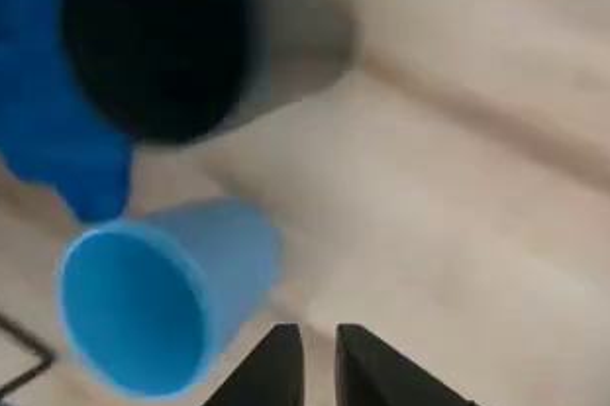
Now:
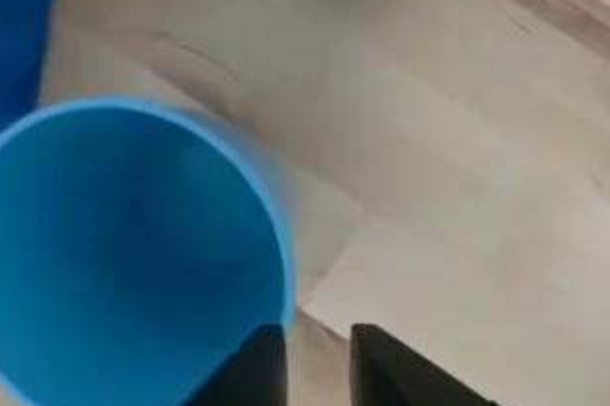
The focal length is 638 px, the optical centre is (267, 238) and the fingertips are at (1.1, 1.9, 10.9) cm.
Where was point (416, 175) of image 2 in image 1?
[368, 228]
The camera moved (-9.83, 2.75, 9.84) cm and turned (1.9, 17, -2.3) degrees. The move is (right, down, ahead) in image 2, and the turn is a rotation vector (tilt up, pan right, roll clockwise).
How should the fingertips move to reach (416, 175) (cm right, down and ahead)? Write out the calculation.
Same point in image 1: (368, 228)
Lens distortion: small
Corrected for the turn = (368, 228) rotated by (-1.9, -17, 2.3) degrees = (177, 250)
Disparity in x = 177 − 416 = -239 px
Pixels from centre = 177 − 267 = -90 px
Depth = (focal length × move right − pixels from centre × move ahead) / disparity = (638 × (-9.83) − (-90) × 9.84) / (-239) = (-6271.54 − (-885.6)) / (-239) = -5385.94 / (-239) = 22.5 cm
Right of the camera = (x − centre x) × depth / focal length = (416 − 267) × 22.5 / 638 = 5.3 cm
Down from the camera = (y − centre y) × depth / focal length = (175 − 238) × 22.5 / 638 = -2.2 cm
From the fingertips = (right, down, depth) − fingertips = (5.3, -2.2, 22.5) − (1.1, 1.9, 10.9) = (4.2, -4.1, 11.6) cm
Is that point where the fingertips would close? no
